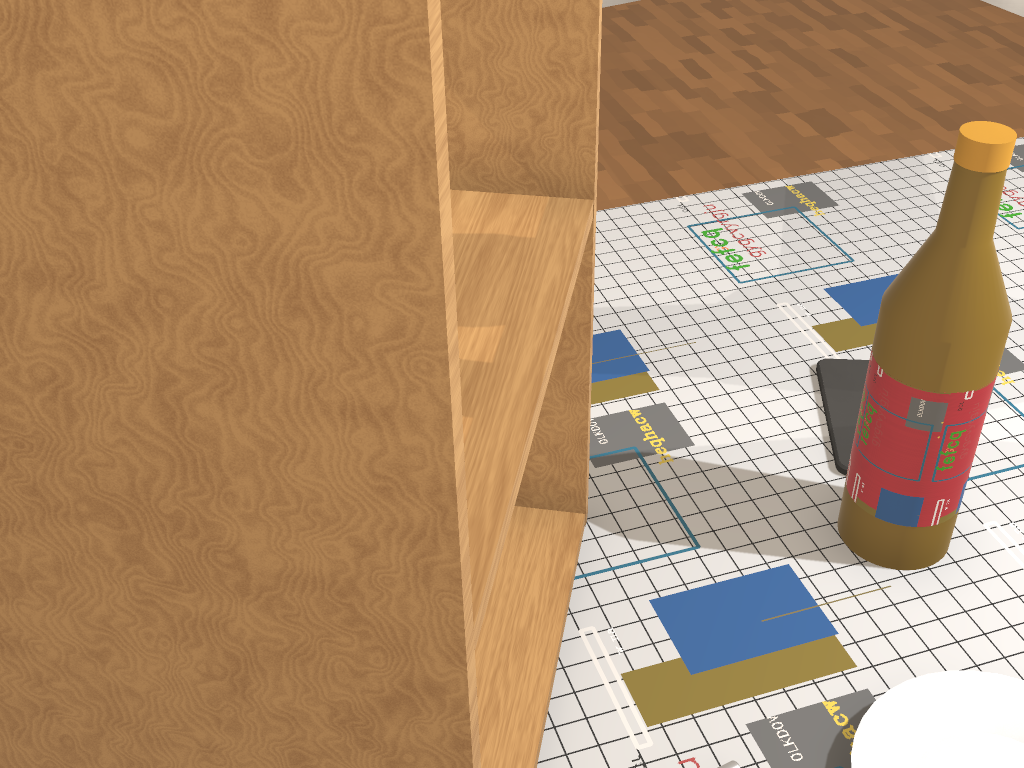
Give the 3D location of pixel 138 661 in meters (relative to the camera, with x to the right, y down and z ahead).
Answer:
(-0.142, 0.106, 0.451)

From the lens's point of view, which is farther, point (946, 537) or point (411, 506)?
point (946, 537)

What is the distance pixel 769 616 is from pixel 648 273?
431 mm

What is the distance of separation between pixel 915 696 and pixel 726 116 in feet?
9.659

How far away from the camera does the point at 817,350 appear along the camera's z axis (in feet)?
3.315

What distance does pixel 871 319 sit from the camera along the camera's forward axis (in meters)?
1.047

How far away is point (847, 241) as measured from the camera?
1.158m

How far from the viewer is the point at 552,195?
2.265 ft

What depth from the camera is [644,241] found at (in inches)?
45.84

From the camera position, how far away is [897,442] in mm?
745

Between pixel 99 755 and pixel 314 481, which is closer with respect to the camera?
pixel 314 481

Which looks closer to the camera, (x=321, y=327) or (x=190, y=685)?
(x=321, y=327)

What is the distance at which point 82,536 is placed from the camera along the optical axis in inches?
16.30

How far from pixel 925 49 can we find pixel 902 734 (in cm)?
359.4

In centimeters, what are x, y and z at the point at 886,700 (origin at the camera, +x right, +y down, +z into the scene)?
(22.0, 18.6, 69.5)

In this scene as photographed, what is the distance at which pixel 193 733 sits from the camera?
473mm

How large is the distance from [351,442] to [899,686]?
1.534ft
